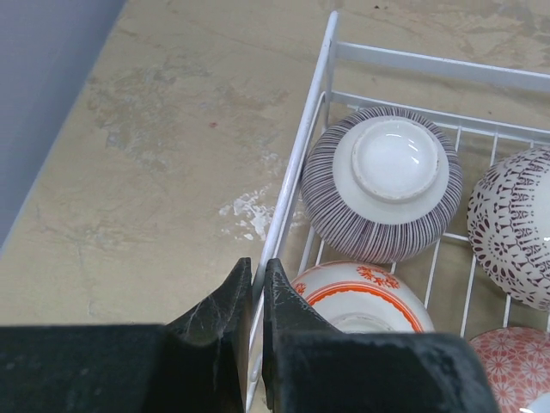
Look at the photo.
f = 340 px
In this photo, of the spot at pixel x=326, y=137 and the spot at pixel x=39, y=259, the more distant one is the spot at pixel x=39, y=259.
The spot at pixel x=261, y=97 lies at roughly 32.1 centimetres from the camera.
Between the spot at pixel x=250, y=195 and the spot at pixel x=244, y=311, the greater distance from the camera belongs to the spot at pixel x=250, y=195.
